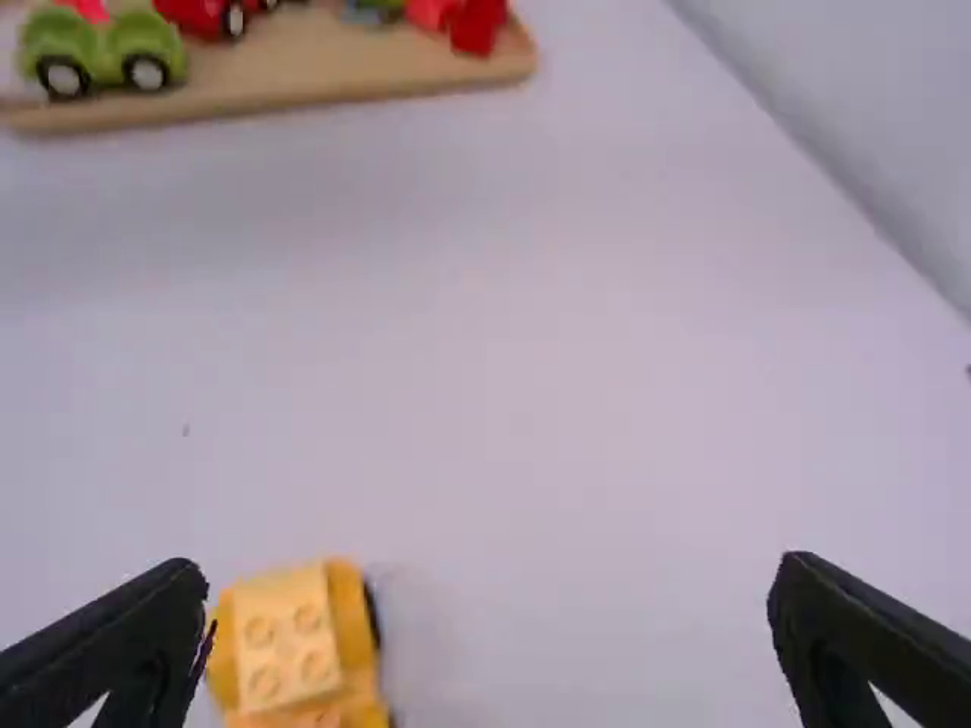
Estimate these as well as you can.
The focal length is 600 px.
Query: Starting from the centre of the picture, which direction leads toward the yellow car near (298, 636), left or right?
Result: left
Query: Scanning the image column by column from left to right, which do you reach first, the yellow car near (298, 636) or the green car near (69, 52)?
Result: the green car
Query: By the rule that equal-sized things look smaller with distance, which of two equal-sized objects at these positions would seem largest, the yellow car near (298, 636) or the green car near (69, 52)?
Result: the yellow car
